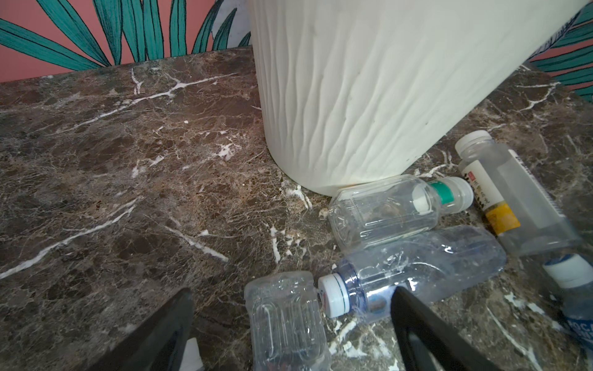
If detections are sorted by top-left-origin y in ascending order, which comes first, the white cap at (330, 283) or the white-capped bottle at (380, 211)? The white-capped bottle.
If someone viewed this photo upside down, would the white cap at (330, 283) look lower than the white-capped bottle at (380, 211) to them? No.
